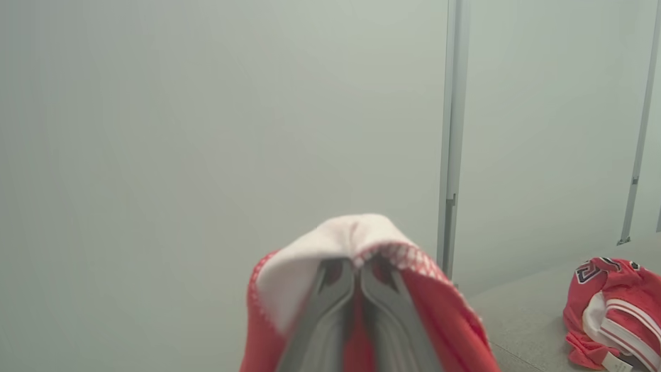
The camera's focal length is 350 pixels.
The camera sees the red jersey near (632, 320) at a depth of 40.2 cm.
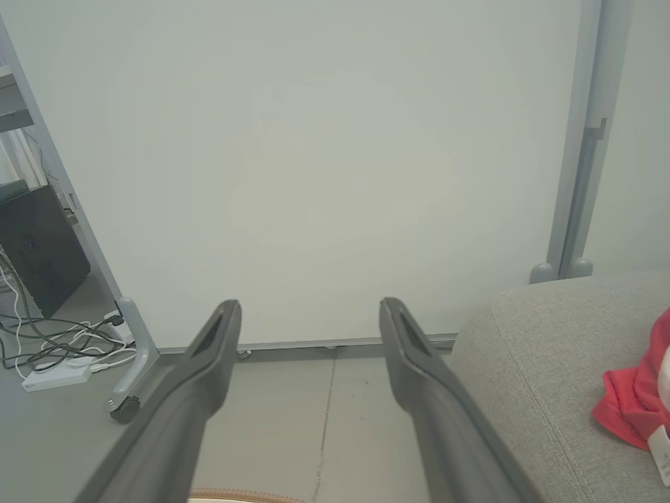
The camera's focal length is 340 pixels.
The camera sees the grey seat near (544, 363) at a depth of 33.5 cm.
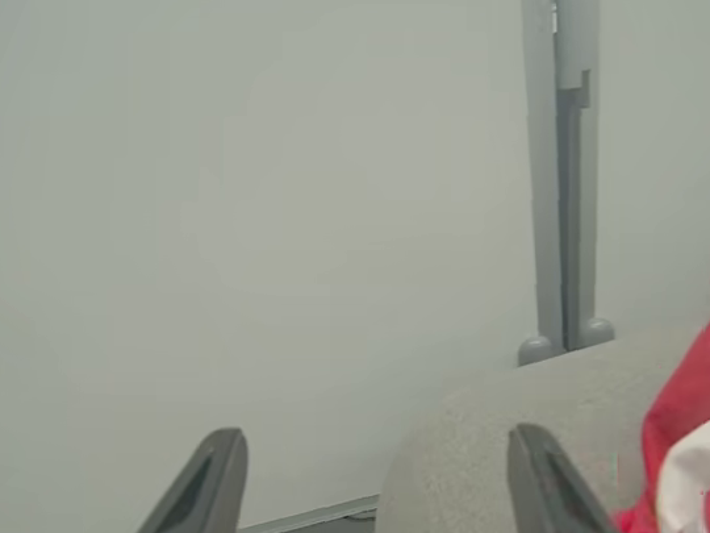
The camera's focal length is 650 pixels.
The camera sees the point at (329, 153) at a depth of 63.8 cm.
